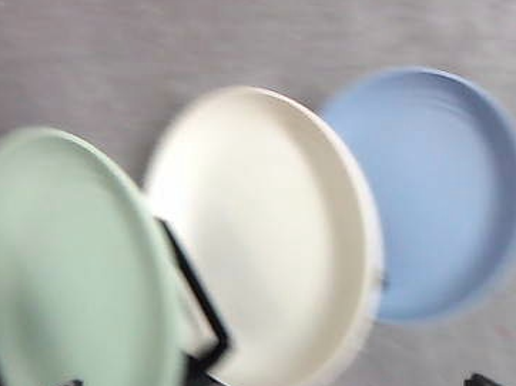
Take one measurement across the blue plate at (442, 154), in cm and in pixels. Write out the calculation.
Real span ≈ 18.9 cm
Edges: (407, 68), (472, 302)
Apparent span = sqrt((472 - 407)^2 + (302 - 68)^2) = 243 px
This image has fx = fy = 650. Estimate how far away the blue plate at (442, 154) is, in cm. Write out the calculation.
Distance = focal length * real span / apparent span = 650 * 18.9 / 243 = 50.6 cm
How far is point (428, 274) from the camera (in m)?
0.516
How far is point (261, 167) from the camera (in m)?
0.450
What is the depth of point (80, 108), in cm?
57.5
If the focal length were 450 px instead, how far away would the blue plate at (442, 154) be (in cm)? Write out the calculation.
Distance = focal length * real span / apparent span = 450 * 18.9 / 243 = 35.0 cm
